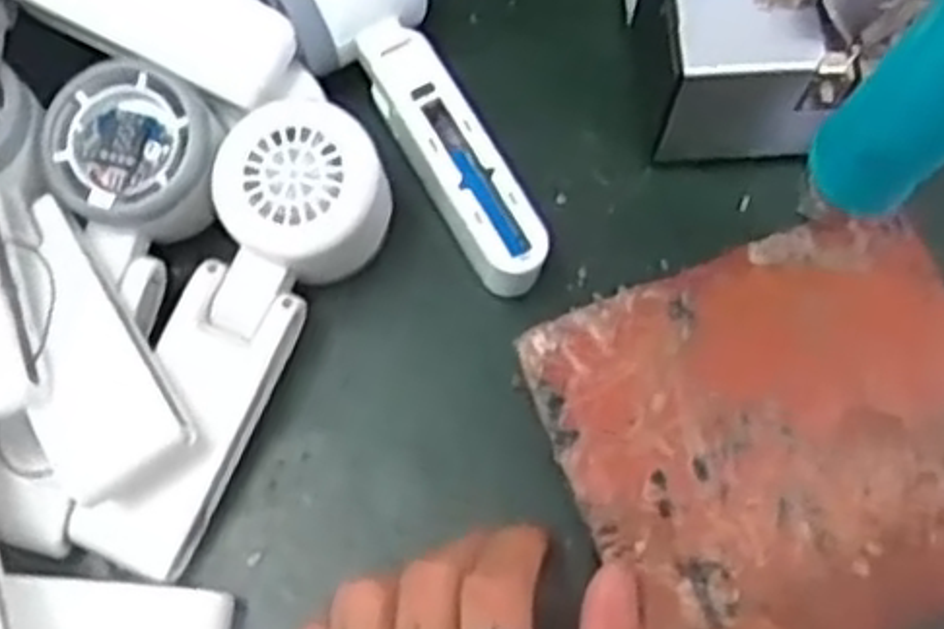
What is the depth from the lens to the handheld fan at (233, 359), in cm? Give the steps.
Edges: (334, 108), (147, 581)
Real size across the view ≈ 18.0 cm
Apparent size = √((334 − 147)² + (581 − 108)²) = 509 px
Focal length ≈ 1190 px
Distance from the camera = focal length × real size ÷ apparent size = 1190 × 18.0 ÷ 509 = 42.1 cm
